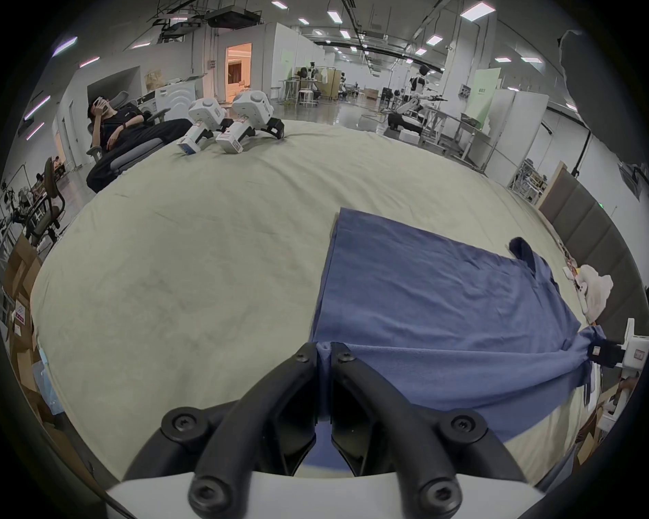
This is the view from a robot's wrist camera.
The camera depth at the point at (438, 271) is 0.249 m.
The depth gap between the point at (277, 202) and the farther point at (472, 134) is 2.064 m.
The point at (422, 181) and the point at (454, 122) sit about 4.753 m from each other.
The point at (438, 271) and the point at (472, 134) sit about 4.035 m from each other.
